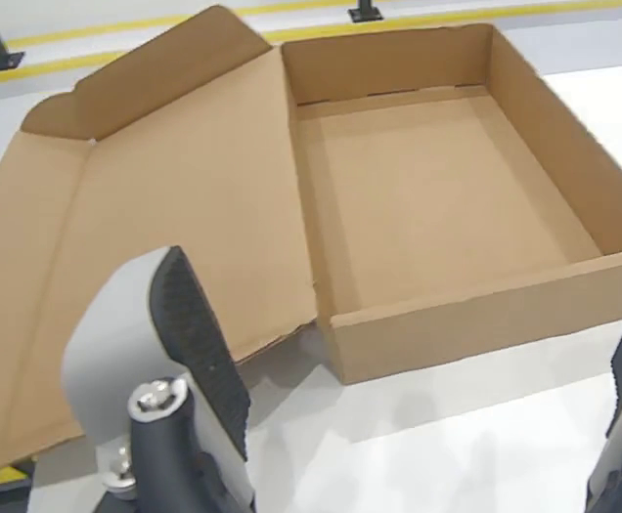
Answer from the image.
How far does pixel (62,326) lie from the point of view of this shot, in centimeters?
35.7 centimeters.
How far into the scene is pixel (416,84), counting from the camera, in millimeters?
482 millimeters.
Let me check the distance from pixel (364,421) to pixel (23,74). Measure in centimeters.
223.5 centimeters.
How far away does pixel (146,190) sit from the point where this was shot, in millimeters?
413 millimeters.
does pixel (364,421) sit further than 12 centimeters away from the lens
Yes.
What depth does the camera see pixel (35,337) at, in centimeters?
35.9 centimeters.
